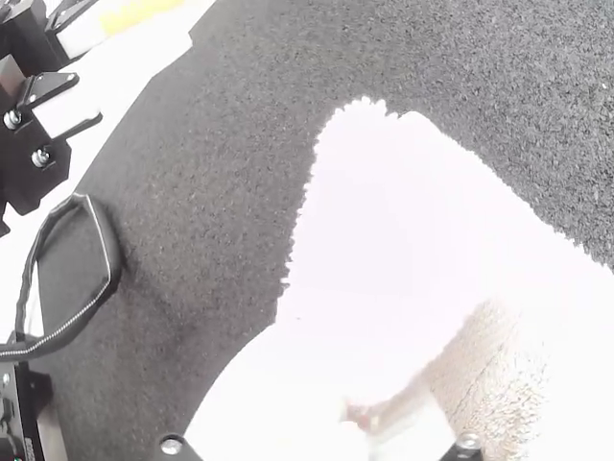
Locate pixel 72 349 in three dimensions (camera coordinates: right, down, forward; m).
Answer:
(-0.199, 0.090, 0.387)

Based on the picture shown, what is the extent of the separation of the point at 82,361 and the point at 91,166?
0.189 m

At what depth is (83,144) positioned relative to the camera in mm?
493

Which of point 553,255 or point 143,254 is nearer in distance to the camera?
point 553,255

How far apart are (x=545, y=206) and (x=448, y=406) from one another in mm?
83

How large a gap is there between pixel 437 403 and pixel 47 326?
387 millimetres

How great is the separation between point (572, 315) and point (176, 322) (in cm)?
22.3

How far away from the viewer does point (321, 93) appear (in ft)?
0.923

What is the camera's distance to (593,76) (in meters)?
0.181

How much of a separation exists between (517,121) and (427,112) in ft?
0.152

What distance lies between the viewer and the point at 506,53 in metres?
0.213

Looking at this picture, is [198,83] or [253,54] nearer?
[253,54]

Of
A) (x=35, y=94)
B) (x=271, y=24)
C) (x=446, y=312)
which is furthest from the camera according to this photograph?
(x=271, y=24)

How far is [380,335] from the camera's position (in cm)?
21.2

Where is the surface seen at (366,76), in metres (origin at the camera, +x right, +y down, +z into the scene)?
(0.027, -0.085, 0.264)

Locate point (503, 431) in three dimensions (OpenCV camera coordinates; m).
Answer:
(0.067, 0.068, 0.165)

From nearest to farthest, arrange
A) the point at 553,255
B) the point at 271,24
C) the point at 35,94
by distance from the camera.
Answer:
1. the point at 35,94
2. the point at 553,255
3. the point at 271,24

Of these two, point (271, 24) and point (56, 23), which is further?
point (271, 24)

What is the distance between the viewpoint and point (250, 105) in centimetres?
32.0

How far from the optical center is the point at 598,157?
17.3 cm

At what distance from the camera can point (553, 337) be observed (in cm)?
16.6

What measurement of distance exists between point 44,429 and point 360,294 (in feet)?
1.055

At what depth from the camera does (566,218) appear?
0.579 feet
